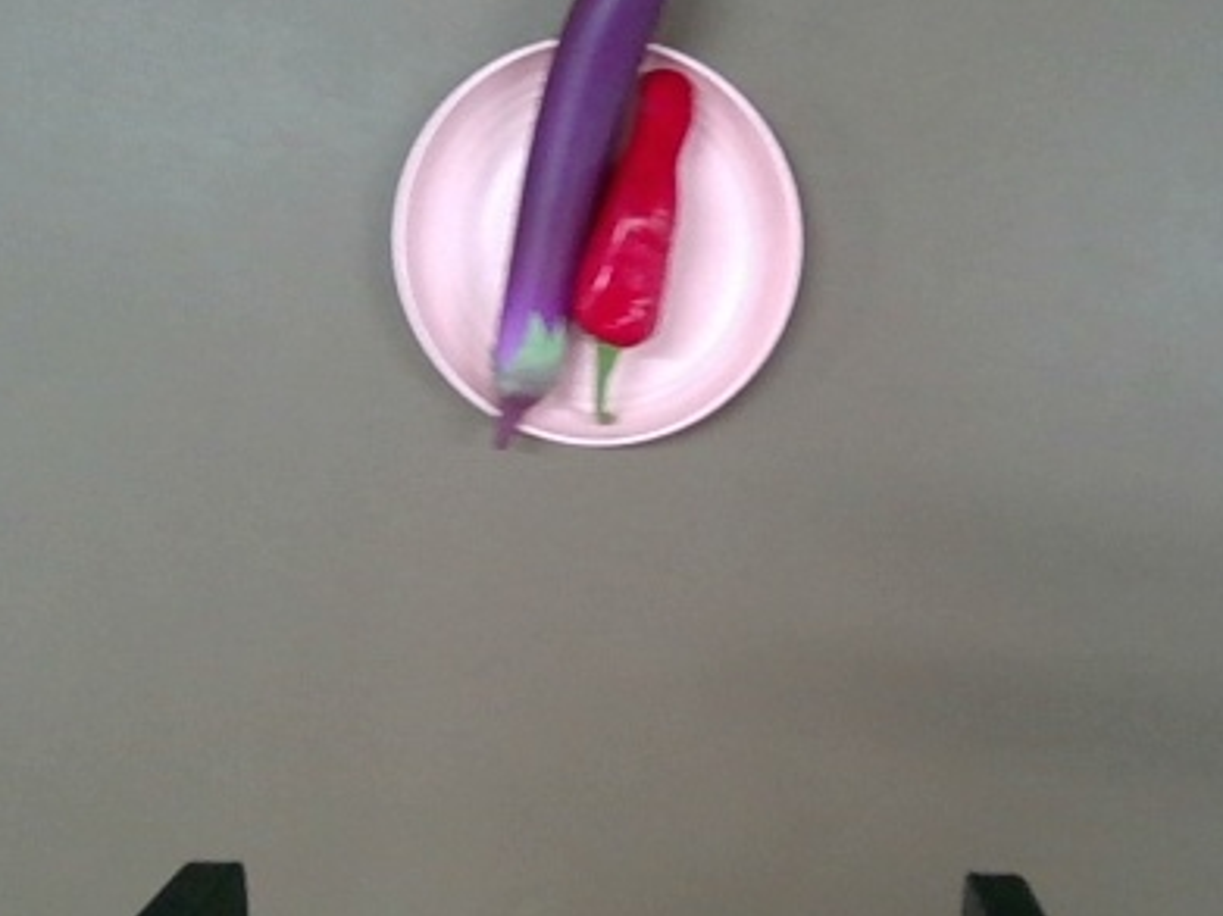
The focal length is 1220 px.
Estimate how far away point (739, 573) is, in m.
0.648
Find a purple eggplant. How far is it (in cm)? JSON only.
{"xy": [620, 1], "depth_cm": 53.6}
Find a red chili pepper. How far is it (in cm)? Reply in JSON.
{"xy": [620, 286], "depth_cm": 56.7}
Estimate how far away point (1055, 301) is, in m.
0.629
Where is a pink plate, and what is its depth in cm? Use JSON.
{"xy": [739, 251], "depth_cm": 61.0}
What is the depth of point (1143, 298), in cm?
62.9
